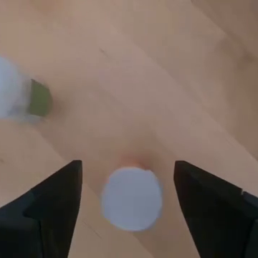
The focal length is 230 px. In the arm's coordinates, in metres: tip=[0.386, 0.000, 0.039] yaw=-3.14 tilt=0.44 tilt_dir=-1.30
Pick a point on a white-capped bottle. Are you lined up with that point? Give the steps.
White-capped bottle: at (130, 199)
Spot straight below the gripper: (131, 168)
Gap right in the image ≈ 0.000 m
Gap up in the image ≈ -0.011 m
Image right, in the arm's axes = (cos(yaw), sin(yaw)) = (cos(-3.14), sin(-3.14)) = (-1.000, -0.002)
Image up, in the arm's axes = (-sin(yaw), cos(yaw)) = (0.002, -1.000)
Move = gap right × image right + gap up × image up = 0.000 × (-1.000, -0.002) + (-0.011) × (0.002, -1.000) = (0.000, 0.011) m
Goal = tip + move = (0.386, 0.000) + (0.000, 0.011) = (0.386, 0.011) m
Distance to move = √(0.000² + 0.011²) = 0.011 m
Lined up (within 0.02 m)? 0.011 < 0.02, so yes
